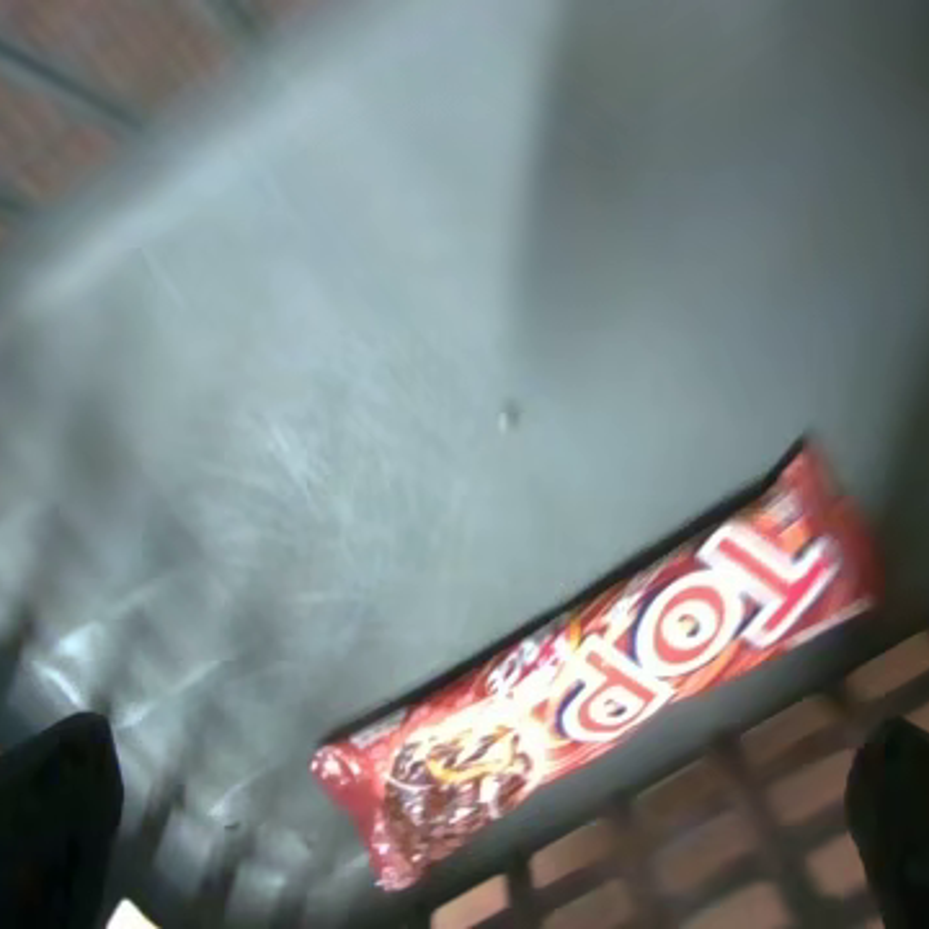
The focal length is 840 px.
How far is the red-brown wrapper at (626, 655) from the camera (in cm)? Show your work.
Actual span ≈ 17.6 cm
Endpoints: (356, 825), (855, 513)
Span in pixels = sqrt((855 - 356)^2 + (825 - 513)^2) = 589 px
Distance = focal length * actual span / span in pixels = 840 * 17.6 / 589 = 25.1 cm
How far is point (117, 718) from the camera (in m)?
0.261
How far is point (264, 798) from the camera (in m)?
0.268
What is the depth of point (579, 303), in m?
0.231
